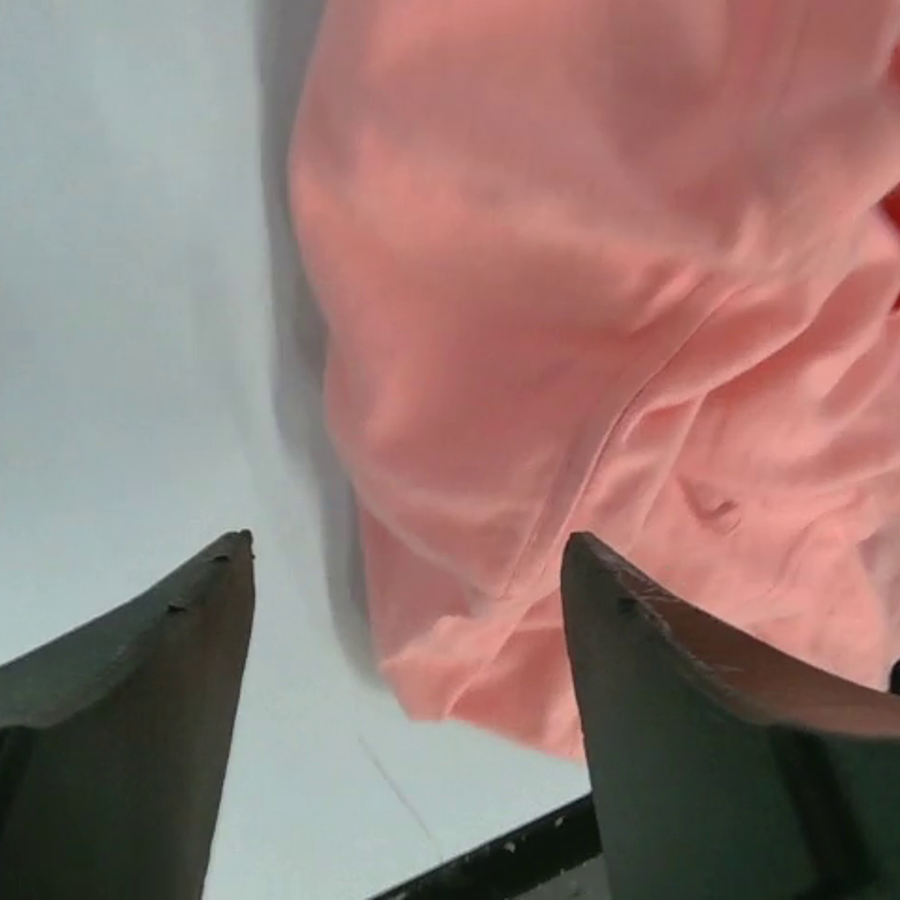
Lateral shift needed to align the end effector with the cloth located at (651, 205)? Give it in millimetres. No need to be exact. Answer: 55 right
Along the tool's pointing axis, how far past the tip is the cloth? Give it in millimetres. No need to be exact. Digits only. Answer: 78
